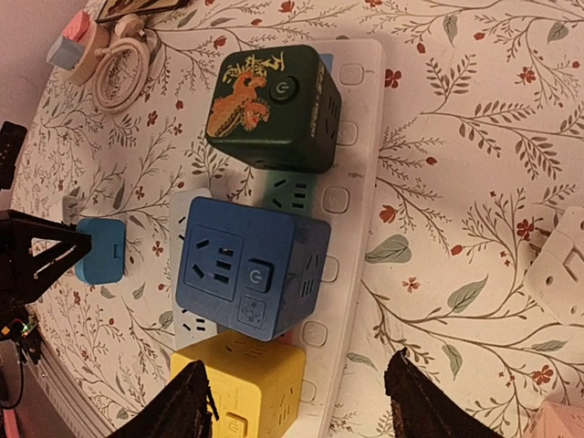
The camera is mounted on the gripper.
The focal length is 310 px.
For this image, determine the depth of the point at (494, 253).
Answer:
6.8 inches.
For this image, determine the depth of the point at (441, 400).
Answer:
2.5 inches.
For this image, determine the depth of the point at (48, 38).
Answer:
17.0 inches.
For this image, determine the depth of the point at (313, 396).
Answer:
7.1 inches.
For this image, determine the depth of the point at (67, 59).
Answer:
12.6 inches.
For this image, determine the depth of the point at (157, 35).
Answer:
12.1 inches.
